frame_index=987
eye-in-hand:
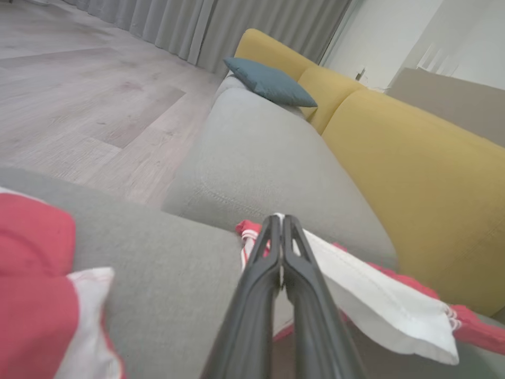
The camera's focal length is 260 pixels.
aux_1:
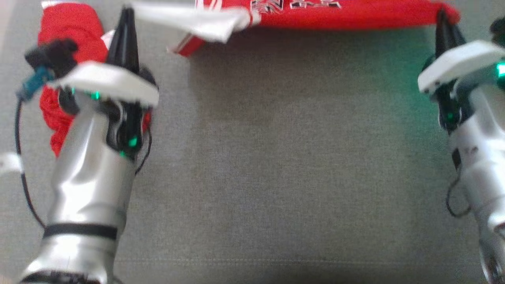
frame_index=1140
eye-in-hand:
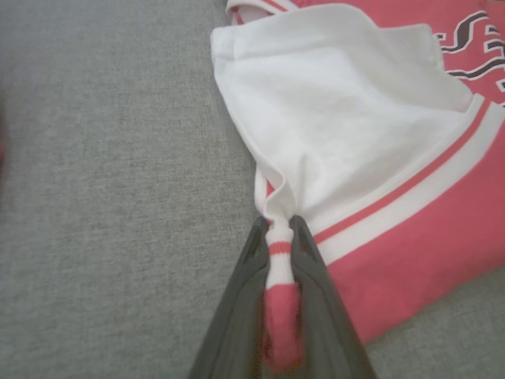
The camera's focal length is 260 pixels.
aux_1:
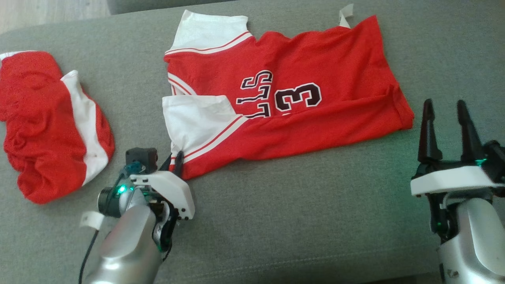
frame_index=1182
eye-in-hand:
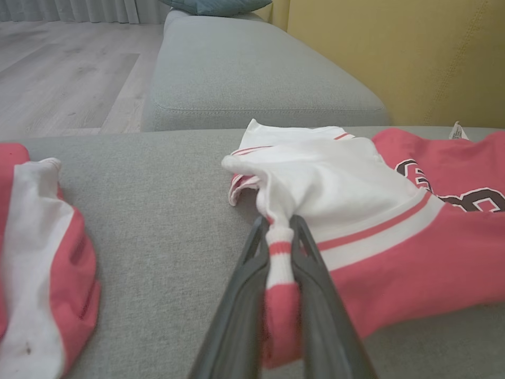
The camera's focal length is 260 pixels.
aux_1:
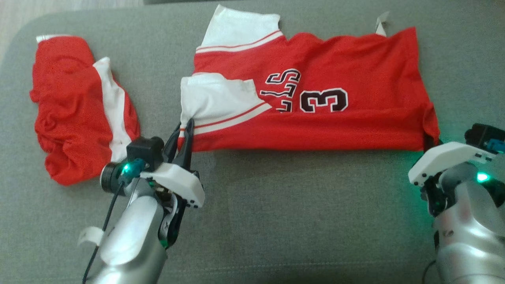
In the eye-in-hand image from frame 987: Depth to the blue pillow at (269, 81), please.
1.51 metres, roughly.
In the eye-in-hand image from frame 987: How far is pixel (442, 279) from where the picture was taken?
Pixel (442, 279) sits about 0.56 metres away.
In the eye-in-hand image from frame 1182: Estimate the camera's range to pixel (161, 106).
That's 0.51 metres.
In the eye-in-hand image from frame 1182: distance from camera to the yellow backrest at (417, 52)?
0.55 metres, roughly.
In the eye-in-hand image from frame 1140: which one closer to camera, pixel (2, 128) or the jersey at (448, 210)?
The jersey at (448, 210) is the nearer one.
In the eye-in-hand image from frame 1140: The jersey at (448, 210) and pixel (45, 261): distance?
Around 0.15 metres, point to point.
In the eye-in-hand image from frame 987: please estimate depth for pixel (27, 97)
It's about 1.11 metres away.
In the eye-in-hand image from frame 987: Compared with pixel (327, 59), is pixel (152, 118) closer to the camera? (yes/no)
yes
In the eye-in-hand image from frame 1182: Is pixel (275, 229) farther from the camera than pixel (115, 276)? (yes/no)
no
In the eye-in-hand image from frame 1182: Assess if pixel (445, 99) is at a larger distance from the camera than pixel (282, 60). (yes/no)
no
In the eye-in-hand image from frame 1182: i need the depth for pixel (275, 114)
I'd say 0.53 metres.
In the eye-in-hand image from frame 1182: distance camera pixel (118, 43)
I'd say 2.23 metres.
